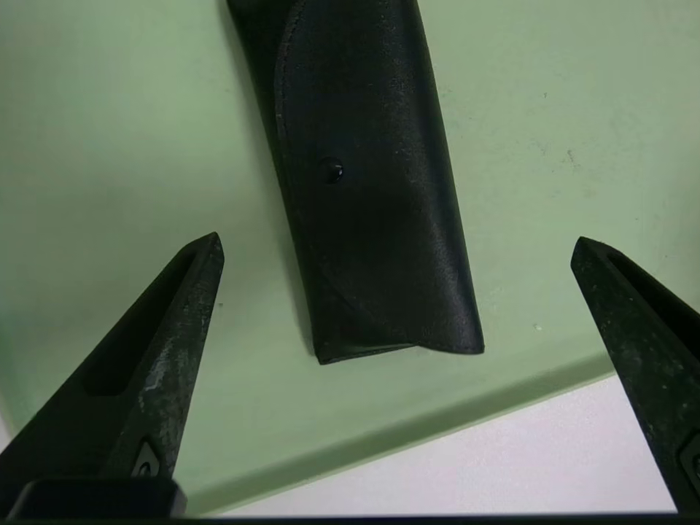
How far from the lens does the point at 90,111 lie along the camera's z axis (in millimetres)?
190

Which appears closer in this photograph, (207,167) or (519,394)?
(207,167)

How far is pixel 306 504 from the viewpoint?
0.737 feet

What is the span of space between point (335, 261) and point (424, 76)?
0.259 ft

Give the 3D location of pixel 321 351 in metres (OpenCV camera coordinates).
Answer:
(-0.012, 0.039, 0.206)

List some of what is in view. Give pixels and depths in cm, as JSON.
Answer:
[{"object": "case", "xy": [370, 183], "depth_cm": 18.1}]

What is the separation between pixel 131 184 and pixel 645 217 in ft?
0.827

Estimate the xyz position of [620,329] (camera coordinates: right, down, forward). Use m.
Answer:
(0.059, 0.015, 0.100)

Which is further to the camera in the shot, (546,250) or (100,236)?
(546,250)

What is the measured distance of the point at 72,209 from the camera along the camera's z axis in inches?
7.55

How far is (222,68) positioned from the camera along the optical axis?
198 mm

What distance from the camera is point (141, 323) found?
3.54 inches

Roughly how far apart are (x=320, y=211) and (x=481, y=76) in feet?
0.350

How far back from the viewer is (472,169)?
22.3 cm

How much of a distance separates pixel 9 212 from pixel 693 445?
0.228m

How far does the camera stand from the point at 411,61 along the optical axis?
17.5cm

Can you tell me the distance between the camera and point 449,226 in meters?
0.186

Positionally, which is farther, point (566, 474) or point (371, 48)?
point (566, 474)
